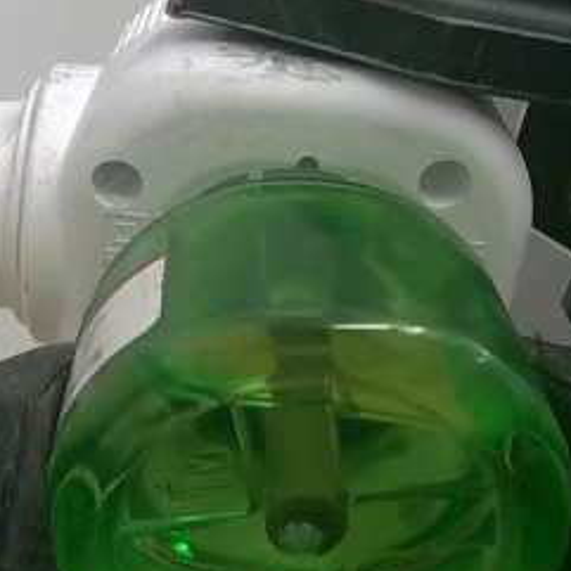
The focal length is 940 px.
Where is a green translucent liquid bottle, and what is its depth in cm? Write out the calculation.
Position in the image: (311, 482)
Edge pixels: (58, 438), (560, 438)
Apparent size = 560 − 58 = 502 px
Actual size ≈ 3.7 cm
Distance = focal length × actual size / apparent size = 940 × 3.7 / 502 = 6.9 cm
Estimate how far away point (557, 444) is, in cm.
6.9
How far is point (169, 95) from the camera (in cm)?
8.8
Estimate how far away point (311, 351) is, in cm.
6.6
